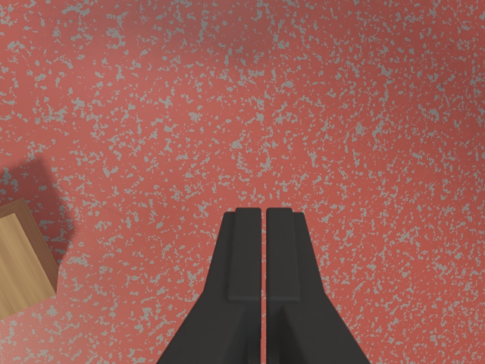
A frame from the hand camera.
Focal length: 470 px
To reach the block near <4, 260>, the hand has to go left.
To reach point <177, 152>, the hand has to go left.
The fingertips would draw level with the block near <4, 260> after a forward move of 4 cm.
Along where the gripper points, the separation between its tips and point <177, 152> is 10 cm.
